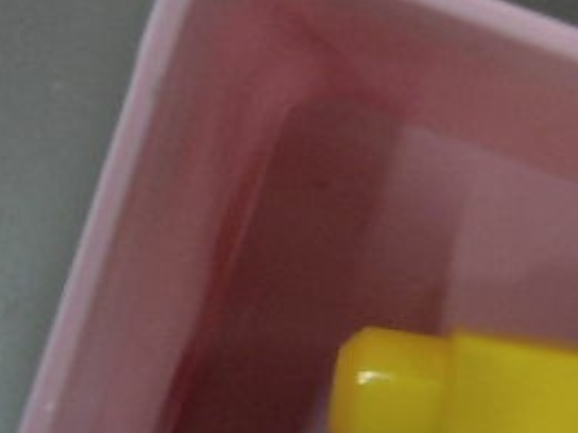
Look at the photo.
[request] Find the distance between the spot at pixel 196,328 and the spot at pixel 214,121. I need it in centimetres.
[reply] 7.4
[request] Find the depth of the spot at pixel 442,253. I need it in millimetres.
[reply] 240
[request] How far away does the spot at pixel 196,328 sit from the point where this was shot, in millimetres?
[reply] 241
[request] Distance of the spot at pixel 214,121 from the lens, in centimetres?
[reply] 18.1
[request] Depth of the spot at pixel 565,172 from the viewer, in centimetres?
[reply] 23.1
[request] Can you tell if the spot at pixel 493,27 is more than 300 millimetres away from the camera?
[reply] No
